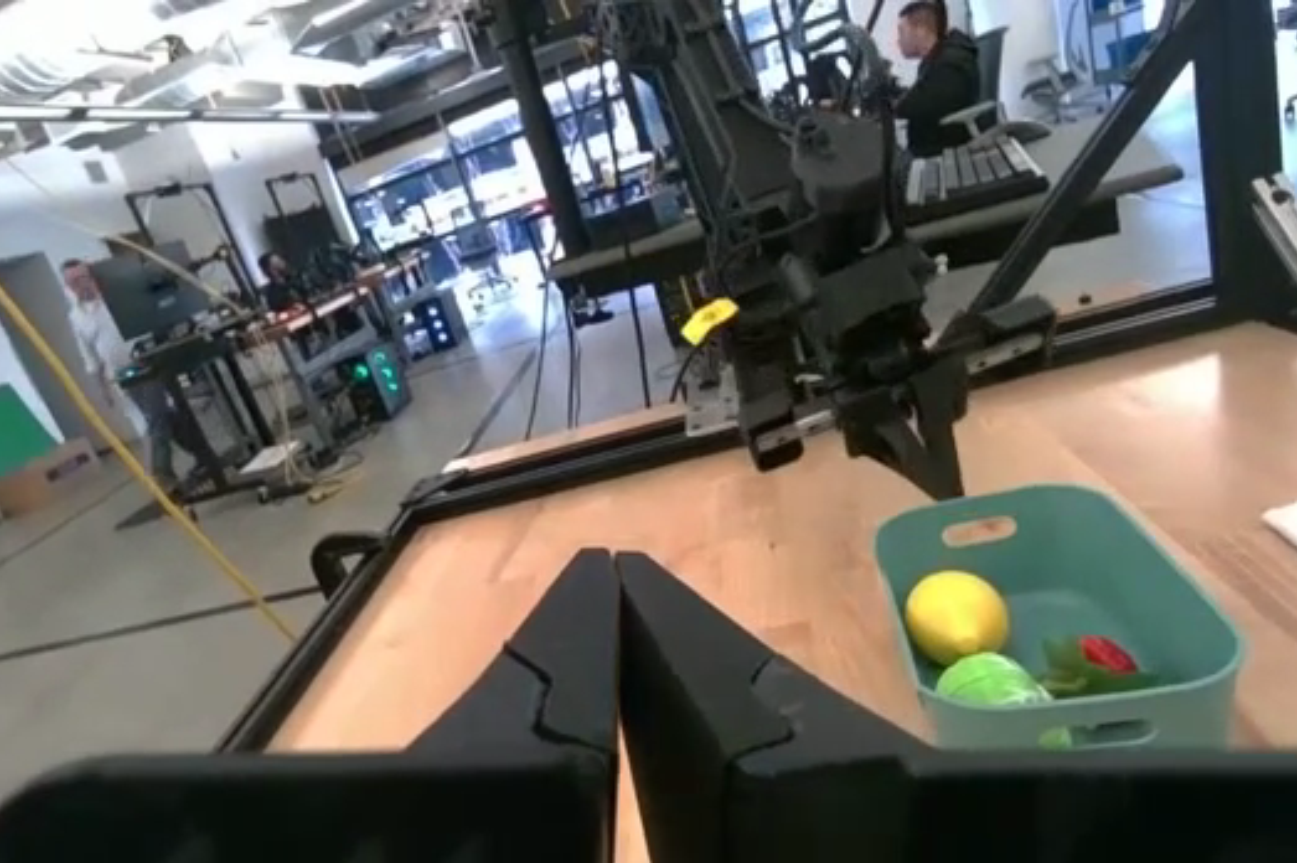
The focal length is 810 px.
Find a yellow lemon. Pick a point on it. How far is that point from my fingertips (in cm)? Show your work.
Where the fingertips would meet: pixel (621, 594), depth ≈ 11.0 cm
Yellow lemon: pixel (956, 616), depth ≈ 34.7 cm
Forward = object depth - fingertip depth = 34.7 - 11.0 = 23.7 cm
Right of the fingertips ≈ 16.8 cm
Down from the fingertips ≈ 5.2 cm
Total distance = √(forward² + right² + down²) = √(23.7² + 16.8² + 5.2²) = 29.5 cm
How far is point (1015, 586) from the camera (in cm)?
39.8
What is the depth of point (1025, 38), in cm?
407.1
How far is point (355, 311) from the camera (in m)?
5.105
